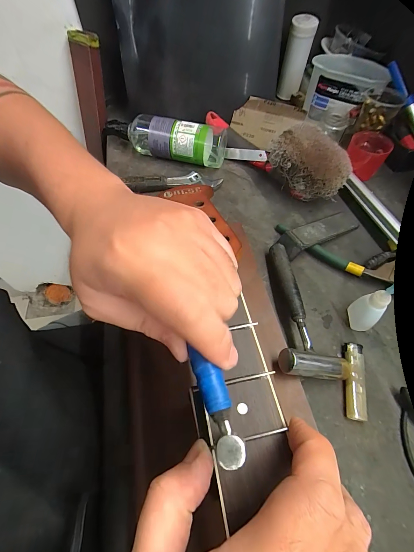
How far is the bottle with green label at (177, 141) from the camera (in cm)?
46.7
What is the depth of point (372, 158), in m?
0.431
